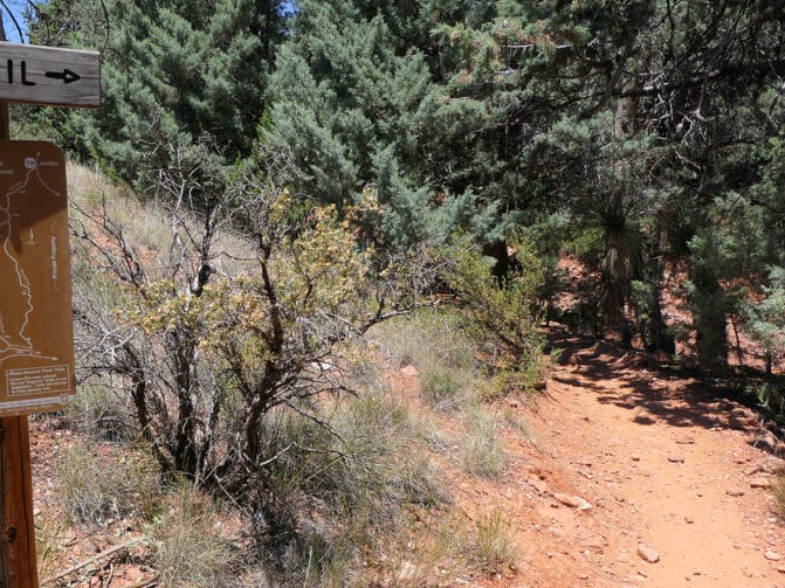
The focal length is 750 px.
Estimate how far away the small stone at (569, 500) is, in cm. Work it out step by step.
Opposite edges: (553, 497), (591, 506)
True size ~ 29.5 cm
Apparent size = sqrt((591 - 553)**2 + (506 - 497)**2) = 39 px
Distance = focal length * true size / apparent size = 750 * 29.5 / 39 = 567.3 cm
